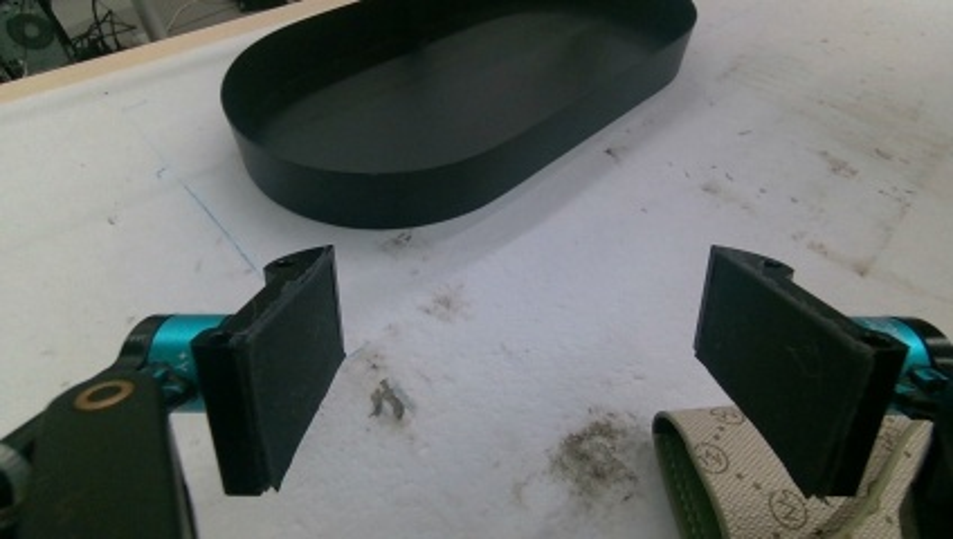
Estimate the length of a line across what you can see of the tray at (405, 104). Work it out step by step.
True size ≈ 20.4 cm
Edges: (225, 114), (623, 114)
Size in the image = 623 - 225 = 398 px
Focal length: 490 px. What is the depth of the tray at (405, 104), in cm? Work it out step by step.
Distance = focal length · true size / size in the image = 490 · 20.4 / 398 = 25.1 cm
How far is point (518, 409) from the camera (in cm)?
15.5
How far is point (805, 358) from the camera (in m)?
0.075
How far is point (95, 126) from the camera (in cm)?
25.3
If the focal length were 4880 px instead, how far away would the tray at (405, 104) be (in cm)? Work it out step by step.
Distance = focal length · true size / size in the image = 4880 · 20.4 / 398 = 250.1 cm
